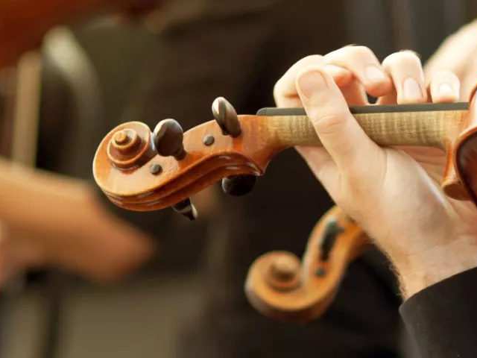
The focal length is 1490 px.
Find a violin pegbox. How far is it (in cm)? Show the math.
Position in the image: (183, 160)
Edge pixels: (96, 176), (279, 140)
Apparent size = sqrt((279 - 96)^2 + (176 - 140)^2) = 187 px
Physical size: about 11.7 cm
Depth = focal length * physical size / apparent size = 1490 * 11.7 / 187 = 93.2 cm
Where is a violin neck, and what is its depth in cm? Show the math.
Position in the image: (378, 124)
Edge pixels: (267, 124), (464, 122)
Apparent size = sqrt((464 - 267)^2 + (124 - 122)^2) = 197 px
Physical size: about 12.2 cm
Depth = focal length * physical size / apparent size = 1490 * 12.2 / 197 = 92.3 cm
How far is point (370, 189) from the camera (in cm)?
95.2
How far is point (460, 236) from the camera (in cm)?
100.4
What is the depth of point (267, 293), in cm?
108.6
